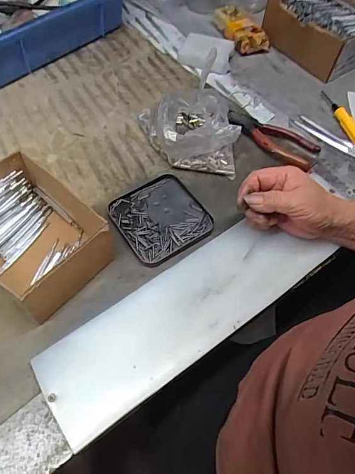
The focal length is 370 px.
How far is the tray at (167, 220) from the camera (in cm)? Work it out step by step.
Edge pixels: (124, 239), (195, 198)
Real size across the line of sight ≈ 10.0 cm
Size in pixels = √((195 - 124)² + (239 - 198)²) = 82 px
Distance = focal length × real size / size in pixels = 370 × 10.0 / 82 = 45.1 cm
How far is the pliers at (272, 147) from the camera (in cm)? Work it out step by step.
Edge pixels: (227, 114), (310, 163)
Real size across the line of sight ≈ 12.9 cm
Size in pixels = √((310 - 227)² + (163 - 114)²) = 96 px
Distance = focal length × real size / size in pixels = 370 × 12.9 / 96 = 49.7 cm
